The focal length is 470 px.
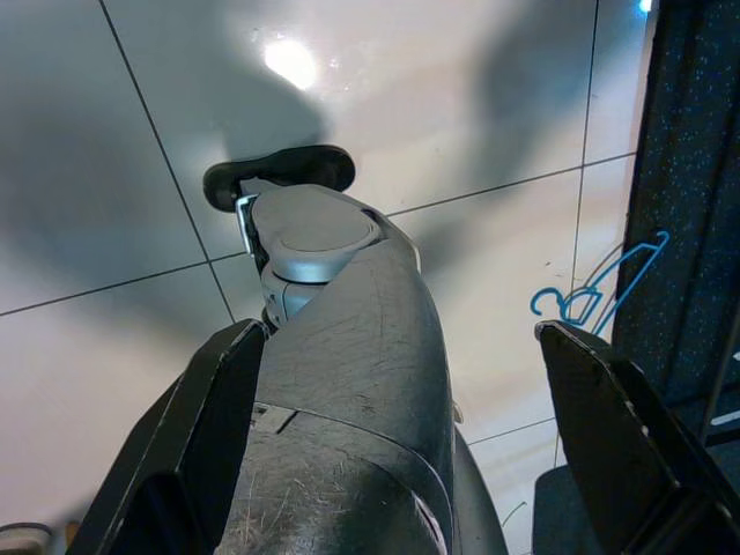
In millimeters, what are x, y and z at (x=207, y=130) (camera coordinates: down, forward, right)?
(-164, 514, -183)

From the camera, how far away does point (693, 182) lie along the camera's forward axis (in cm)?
65.8

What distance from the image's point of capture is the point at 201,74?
487 mm

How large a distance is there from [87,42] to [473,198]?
46.5 cm

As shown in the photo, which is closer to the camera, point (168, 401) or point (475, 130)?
point (168, 401)

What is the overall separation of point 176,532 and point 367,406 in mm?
66

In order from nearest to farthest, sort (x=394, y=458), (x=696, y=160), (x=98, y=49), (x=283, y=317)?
(x=394, y=458), (x=283, y=317), (x=98, y=49), (x=696, y=160)

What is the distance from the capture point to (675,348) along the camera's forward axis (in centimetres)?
81.3

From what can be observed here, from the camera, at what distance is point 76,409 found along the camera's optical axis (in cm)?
65.5

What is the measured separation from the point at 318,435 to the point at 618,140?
65.3cm

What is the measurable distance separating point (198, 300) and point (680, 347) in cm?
79.5

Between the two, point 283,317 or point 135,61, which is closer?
point 283,317

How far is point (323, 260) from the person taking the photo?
0.243 meters

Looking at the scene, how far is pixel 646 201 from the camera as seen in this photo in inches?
26.52

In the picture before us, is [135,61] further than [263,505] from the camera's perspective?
Yes

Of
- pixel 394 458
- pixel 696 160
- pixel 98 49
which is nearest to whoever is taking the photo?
pixel 394 458

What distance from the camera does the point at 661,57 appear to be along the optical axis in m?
0.568

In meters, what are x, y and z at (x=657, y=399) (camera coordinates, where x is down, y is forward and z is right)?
(0.020, 0.079, 0.048)

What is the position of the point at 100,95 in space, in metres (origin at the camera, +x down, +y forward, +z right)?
(-0.189, 0.478, -0.281)

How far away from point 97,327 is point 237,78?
0.362m

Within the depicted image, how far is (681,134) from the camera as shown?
619 mm

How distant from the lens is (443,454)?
0.433ft
